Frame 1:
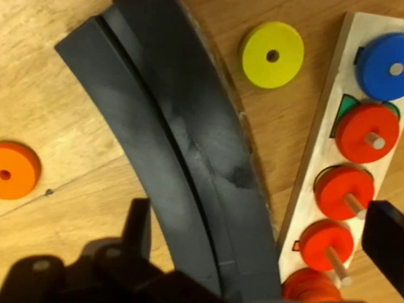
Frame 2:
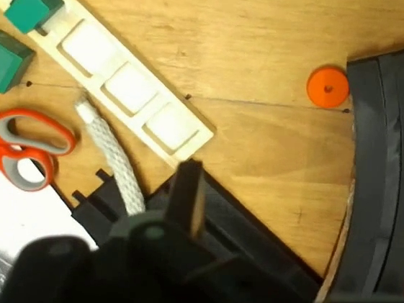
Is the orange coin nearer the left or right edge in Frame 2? Right.
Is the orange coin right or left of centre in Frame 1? Left.
